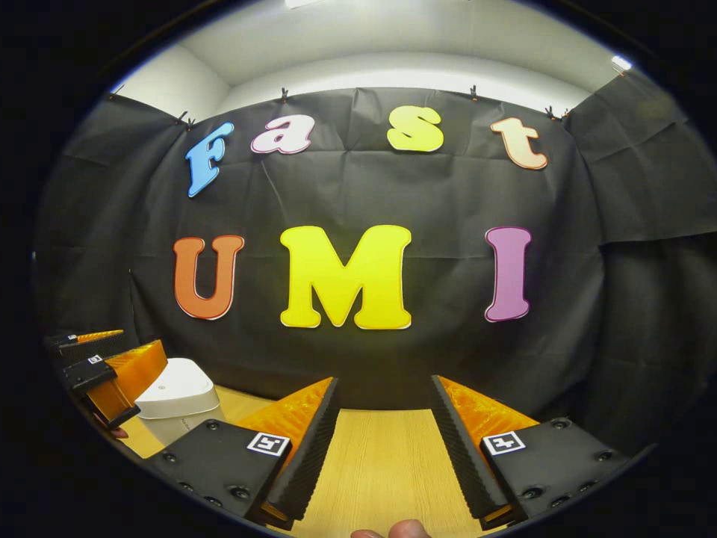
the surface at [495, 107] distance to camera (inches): 27.0
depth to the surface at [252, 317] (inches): 26.0
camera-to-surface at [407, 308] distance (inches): 24.4
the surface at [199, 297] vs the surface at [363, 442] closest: surface at [363, 442]
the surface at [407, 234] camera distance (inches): 25.0
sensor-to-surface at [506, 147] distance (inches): 25.9
